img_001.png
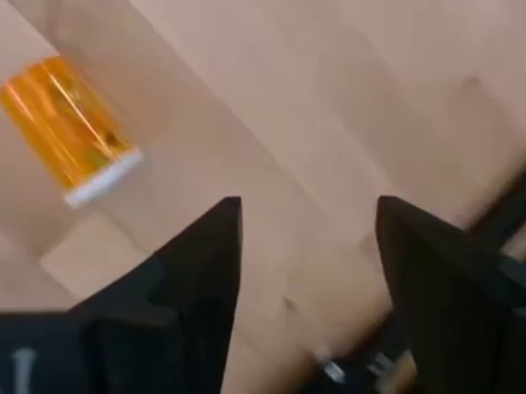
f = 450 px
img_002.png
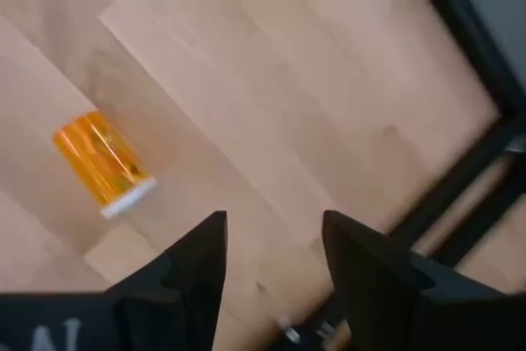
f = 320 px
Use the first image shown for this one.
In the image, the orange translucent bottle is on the left.
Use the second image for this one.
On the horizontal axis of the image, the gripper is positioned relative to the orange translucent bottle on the right.
